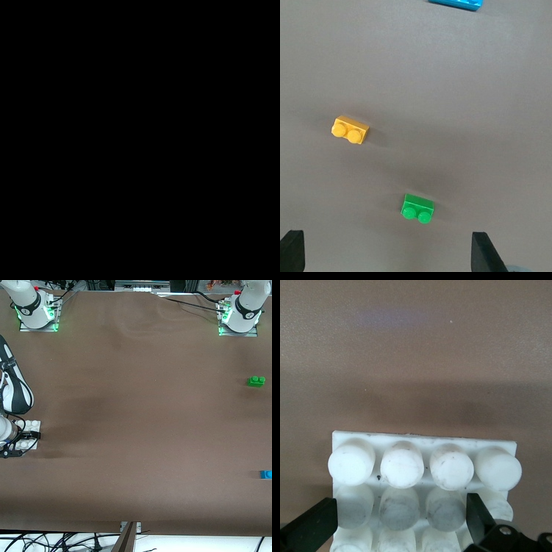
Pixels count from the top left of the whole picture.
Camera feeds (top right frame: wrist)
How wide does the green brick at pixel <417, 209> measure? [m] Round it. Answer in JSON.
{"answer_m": 0.06}
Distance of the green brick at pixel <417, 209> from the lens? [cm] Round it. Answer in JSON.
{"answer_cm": 58}
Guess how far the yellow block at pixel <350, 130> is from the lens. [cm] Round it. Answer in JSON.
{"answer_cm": 54}
